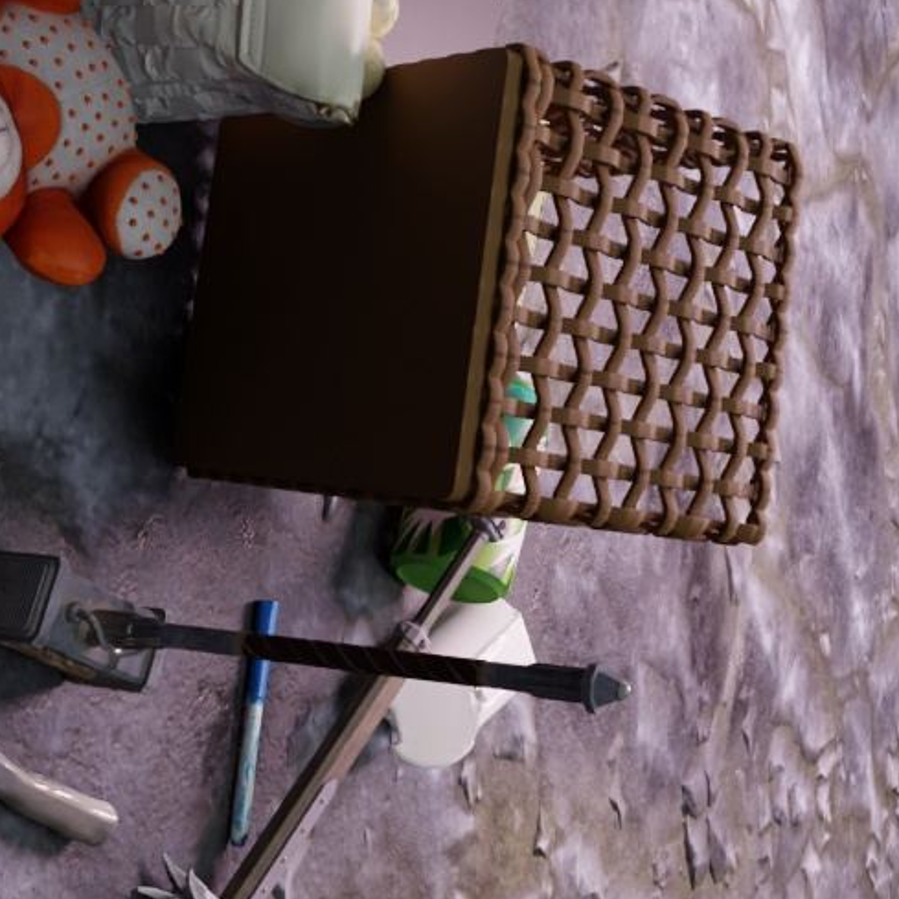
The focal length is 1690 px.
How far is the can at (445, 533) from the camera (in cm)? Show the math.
Edge pixels: (528, 373), (453, 602)
True span across the line of sight: about 16.5 cm
Span in pixels = sqrt((528 - 453)^2 + (602 - 373)^2) = 241 px
Depth = focal length * true span / span in pixels = 1690 * 16.5 / 241 = 115.7 cm
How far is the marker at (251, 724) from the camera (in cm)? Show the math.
Edge pixels: (265, 598), (234, 846)
True span across the line of sight: about 14.7 cm
Span in pixels = sqrt((265 - 234)^2 + (846 - 598)^2) = 250 px
Depth = focal length * true span / span in pixels = 1690 * 14.7 / 250 = 99.4 cm
